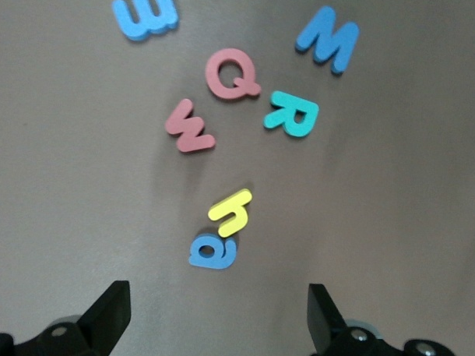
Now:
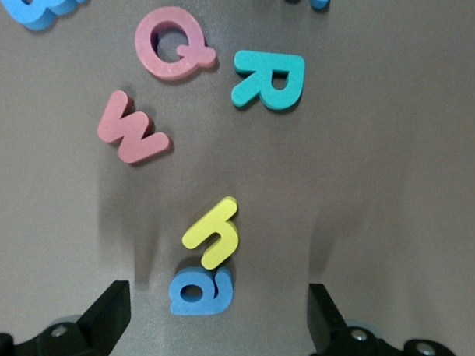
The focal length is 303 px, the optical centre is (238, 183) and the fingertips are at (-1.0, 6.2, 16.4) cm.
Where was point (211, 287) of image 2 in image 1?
[221, 249]
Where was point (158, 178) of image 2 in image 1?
[200, 166]
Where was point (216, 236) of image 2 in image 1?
[232, 214]
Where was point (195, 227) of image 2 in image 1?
[219, 206]
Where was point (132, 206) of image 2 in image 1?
[177, 182]
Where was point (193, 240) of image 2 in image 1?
[216, 214]
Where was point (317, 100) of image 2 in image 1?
[321, 136]
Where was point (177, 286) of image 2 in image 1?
[197, 244]
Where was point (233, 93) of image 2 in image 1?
[266, 118]
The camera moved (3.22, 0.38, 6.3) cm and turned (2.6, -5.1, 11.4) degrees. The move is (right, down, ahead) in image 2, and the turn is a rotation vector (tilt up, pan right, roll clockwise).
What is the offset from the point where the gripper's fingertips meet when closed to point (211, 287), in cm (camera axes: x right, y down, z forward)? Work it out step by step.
Same point in image 1: (221, 249)
Lens distortion: small
Corrected for the turn = (221, 249) rotated by (-2.6, 5.1, -11.4) degrees = (263, 263)
Shift in x = 263 - 211 = 52 px
Pixels from centre = 263 - 238 = 25 px
Depth = (focal length · move right - pixels from centre · move ahead) / shift = (303 · 3.22 - 25 · 6.3) / 52 = (975.66 - 157.5) / 52 = 818.16 / 52 = 15.7 cm
Right of the camera = (x - centre x) · depth / focal length = (211 - 238) · 15.7 / 303 = -1.4 cm
Down from the camera = (y - centre y) · depth / focal length = (287 - 183) · 15.7 / 303 = 5.4 cm
Offset = (right, down, depth) - fingertips = (-1.4, 5.4, 15.7) - (-1.0, 6.2, 16.4) = (-0.4, -0.8, -0.7) cm
Between the fingers? yes
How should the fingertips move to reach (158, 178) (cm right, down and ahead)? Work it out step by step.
Same point in image 1: (200, 166)
Lens distortion: small
Corrected for the turn = (200, 166) rotated by (-2.6, 5.1, -11.4) degrees = (226, 185)
Shift in x = 226 - 158 = 68 px
Pixels from centre = 226 - 238 = -12 px
Depth = (focal length · move right - pixels from centre · move ahead) / shift = (303 · 3.22 - (-12) · 6.3) / 68 = (975.66 - (-75.6)) / 68 = 1051.26 / 68 = 15.5 cm
Right of the camera = (x - centre x) · depth / focal length = (158 - 238) · 15.5 / 303 = -4.1 cm
Down from the camera = (y - centre y) · depth / focal length = (178 - 183) · 15.5 / 303 = -0.3 cm
Offset = (right, down, depth) - fingertips = (-4.1, -0.3, 15.5) - (-1.0, 6.2, 16.4) = (-3.1, -6.5, -0.9) cm
Between the fingers? no
